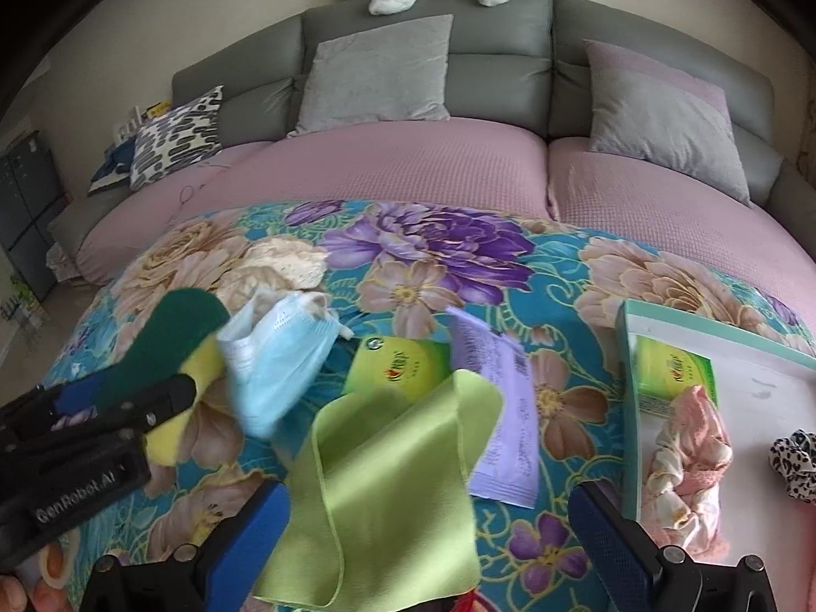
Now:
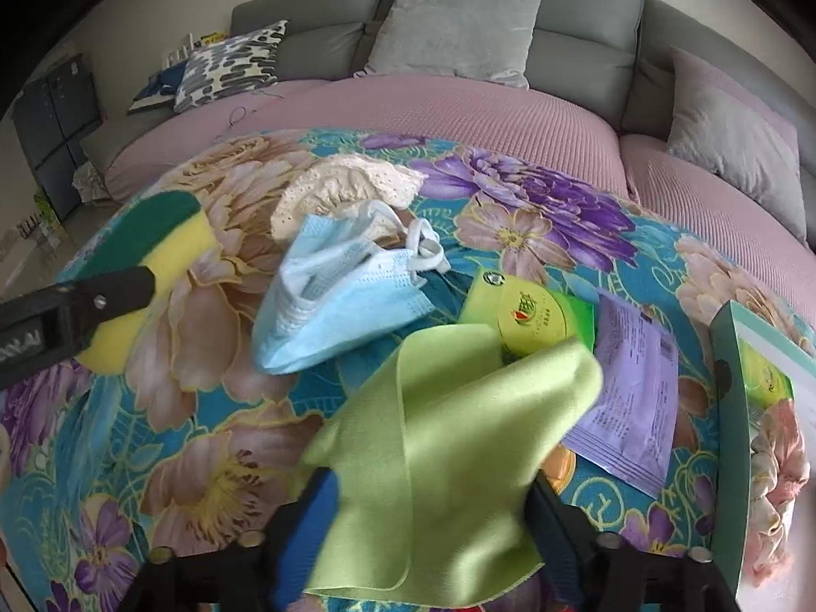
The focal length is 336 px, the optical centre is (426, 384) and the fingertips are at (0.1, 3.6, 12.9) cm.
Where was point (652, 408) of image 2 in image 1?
[515, 428]
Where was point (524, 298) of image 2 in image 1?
[397, 356]
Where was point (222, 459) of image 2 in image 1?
[199, 511]
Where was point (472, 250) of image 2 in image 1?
[371, 314]
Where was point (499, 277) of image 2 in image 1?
[379, 341]
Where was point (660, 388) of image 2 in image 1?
[520, 405]
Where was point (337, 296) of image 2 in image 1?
[264, 378]
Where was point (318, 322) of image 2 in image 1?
[253, 401]
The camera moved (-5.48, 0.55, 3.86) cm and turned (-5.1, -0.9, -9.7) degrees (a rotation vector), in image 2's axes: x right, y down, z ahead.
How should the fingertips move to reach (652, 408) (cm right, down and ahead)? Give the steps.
In image 1: (515, 428)
Lens distortion: too large to triangulate
Depth ≈ 13.1 cm
Right of the camera ≈ 10.5 cm
Down from the camera ≈ 1.1 cm
Offset = (right, down, depth) - fingertips = (10.5, 1.1, 13.1) - (0.1, 3.6, 12.9) = (10.4, -2.5, 0.2) cm
Would closing now pinch that exact spot? no
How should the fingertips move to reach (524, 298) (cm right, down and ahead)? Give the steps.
In image 1: (397, 356)
Lens distortion: small
With the camera's turn undone = (397, 356) rotated by (5.1, 0.9, 9.7) degrees = (410, 322)
Shift in x = 410 - 524 = -114 px
Pixels from centre = 410 - 426 = -16 px
Depth = (focal length · move right - pixels from centre · move ahead) / shift = (336 · (-5.48) - (-16) · 3.86) / (-114) = (-1841.28 - (-61.76)) / (-114) = -1779.52 / (-114) = 15.6 cm
Right of the camera ≈ 4.8 cm
Down from the camera ≈ -4.2 cm
Offset = (right, down, depth) - fingertips = (4.8, -4.2, 15.6) - (0.1, 3.6, 12.9) = (4.7, -7.8, 2.7) cm
Would closing now pinch that exact spot? no
